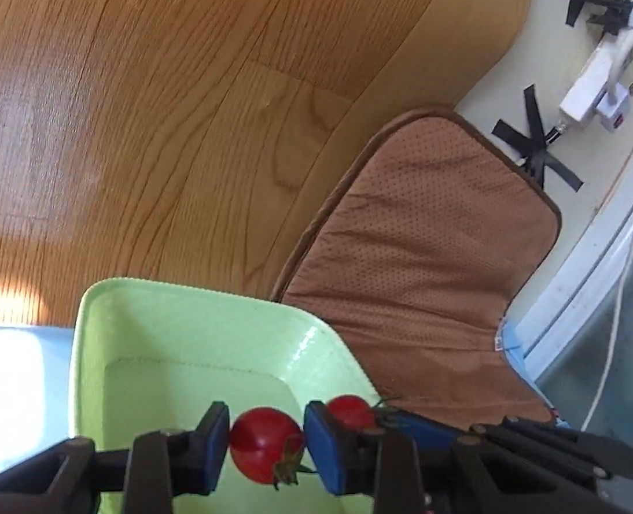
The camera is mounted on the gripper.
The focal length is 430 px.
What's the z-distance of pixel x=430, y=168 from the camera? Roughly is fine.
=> 35 cm.
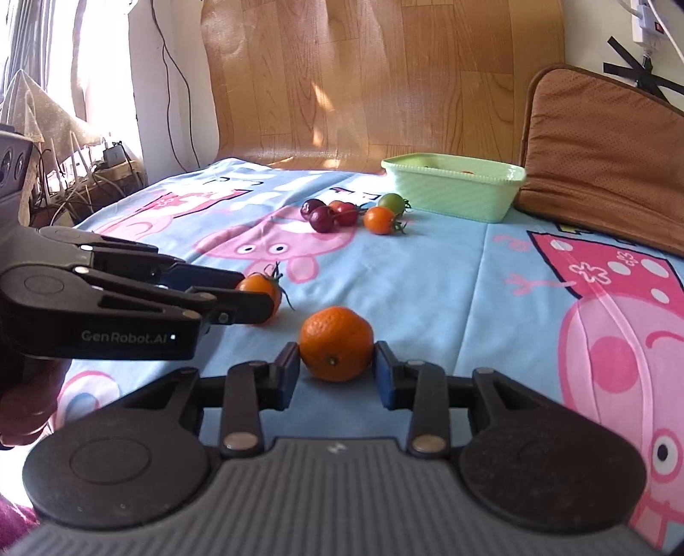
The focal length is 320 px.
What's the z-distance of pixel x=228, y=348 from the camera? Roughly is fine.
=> 18 cm.
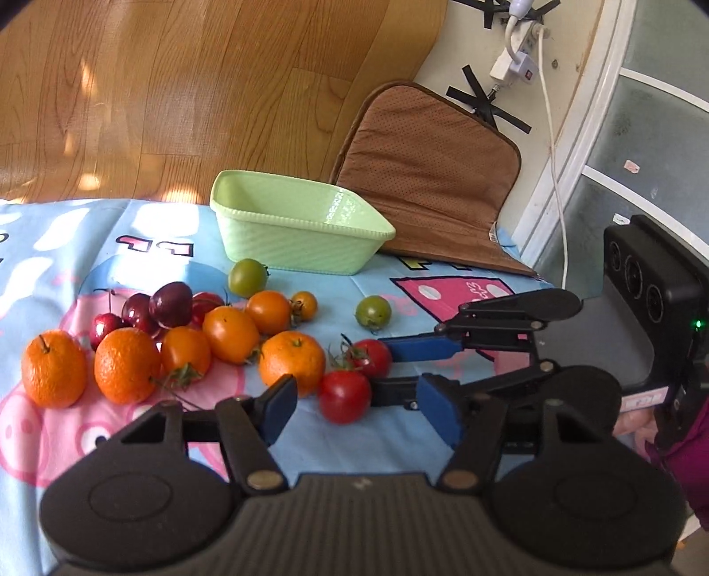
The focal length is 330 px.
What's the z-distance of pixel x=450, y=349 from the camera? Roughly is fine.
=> 20 cm.
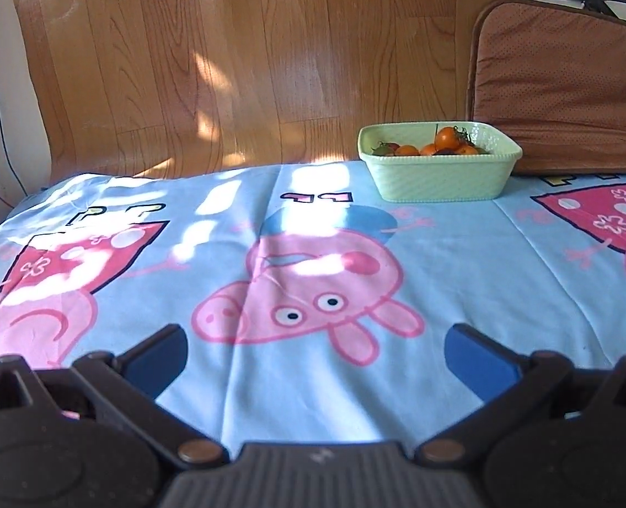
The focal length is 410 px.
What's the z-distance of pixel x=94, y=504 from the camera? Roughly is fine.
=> 4 cm.
